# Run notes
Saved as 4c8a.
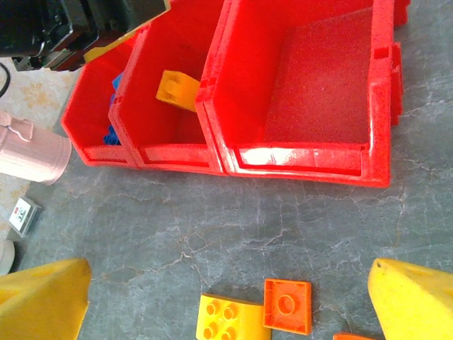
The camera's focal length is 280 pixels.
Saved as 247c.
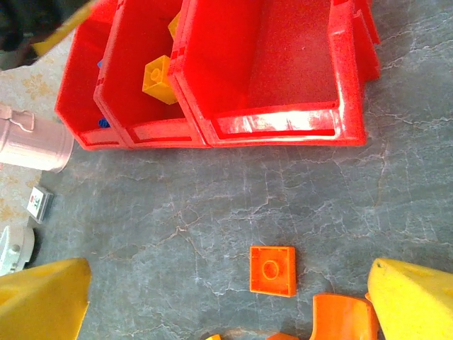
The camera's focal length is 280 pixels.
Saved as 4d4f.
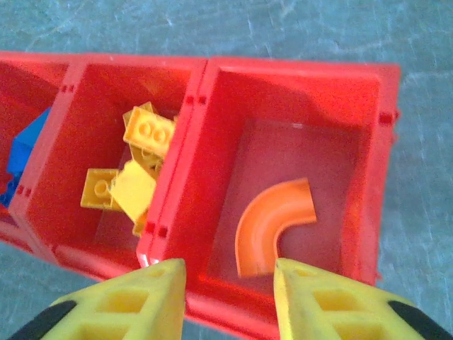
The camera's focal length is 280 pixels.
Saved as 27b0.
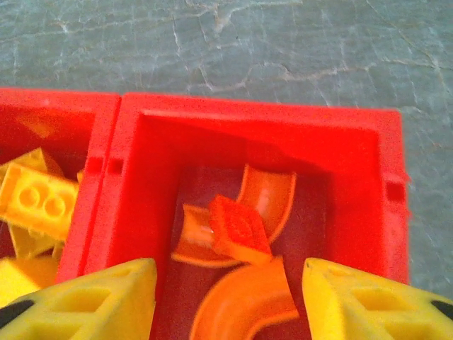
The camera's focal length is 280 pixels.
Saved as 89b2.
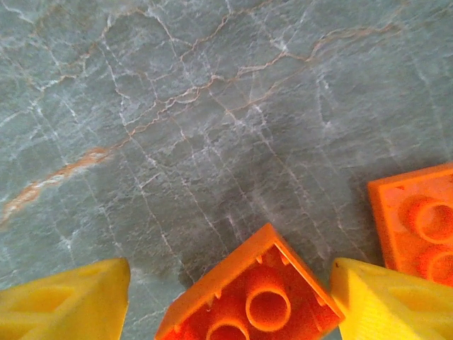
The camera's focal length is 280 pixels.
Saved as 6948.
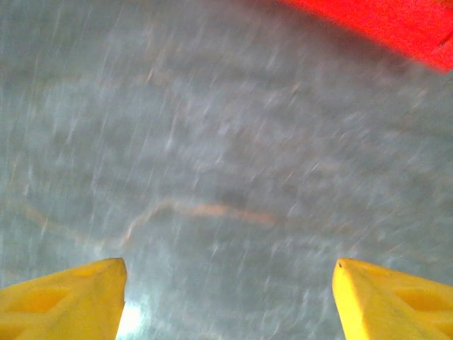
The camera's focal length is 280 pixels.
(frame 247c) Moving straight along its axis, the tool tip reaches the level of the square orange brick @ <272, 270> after 7.5 cm.
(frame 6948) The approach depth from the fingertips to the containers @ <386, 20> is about 11.6 cm.
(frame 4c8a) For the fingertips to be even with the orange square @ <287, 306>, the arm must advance 6.3 cm.
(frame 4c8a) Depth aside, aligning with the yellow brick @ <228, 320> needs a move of 0.1 cm to the left and 11.3 cm down.
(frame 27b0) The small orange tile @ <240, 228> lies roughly 5.6 cm from the fingertips.
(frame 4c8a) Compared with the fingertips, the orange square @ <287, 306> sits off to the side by 4.1 cm to the right.
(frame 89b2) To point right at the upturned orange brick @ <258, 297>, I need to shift 0.9 cm to the right and 0.2 cm down.
